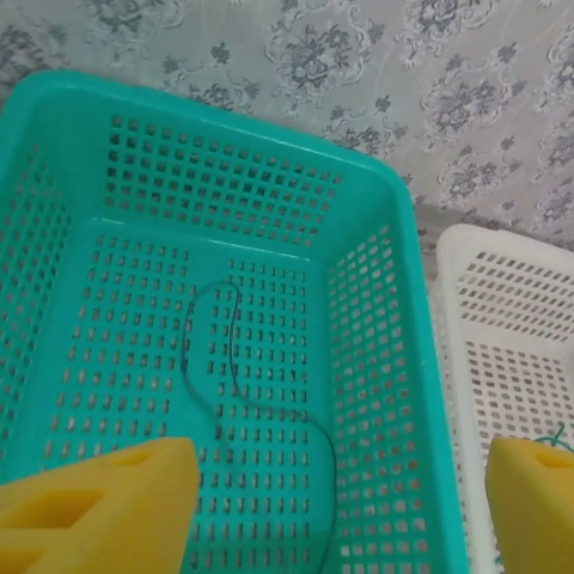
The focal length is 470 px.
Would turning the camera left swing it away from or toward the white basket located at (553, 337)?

Away from

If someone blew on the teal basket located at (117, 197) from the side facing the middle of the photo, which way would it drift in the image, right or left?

Left

